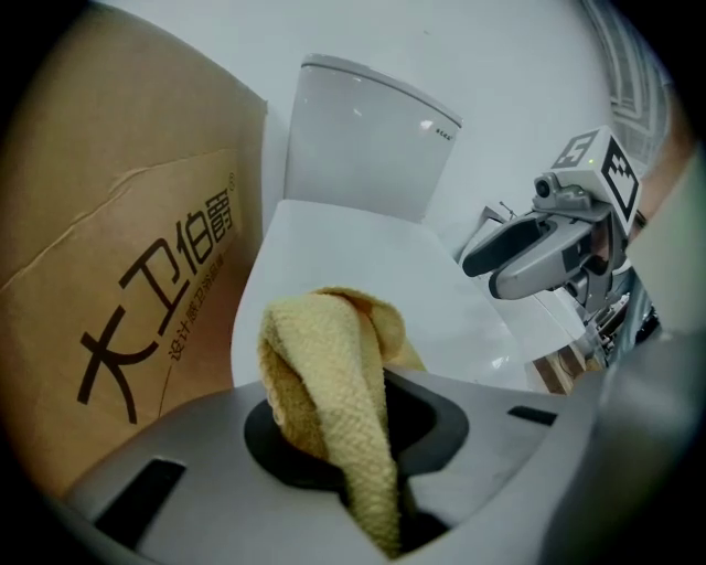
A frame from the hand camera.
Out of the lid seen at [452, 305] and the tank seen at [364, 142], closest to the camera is the lid.
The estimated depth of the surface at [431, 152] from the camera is 12.0 inches.
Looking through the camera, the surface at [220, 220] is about 9.3 inches away.
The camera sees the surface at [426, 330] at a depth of 7.0 inches.
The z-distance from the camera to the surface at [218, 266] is 9.6 inches.
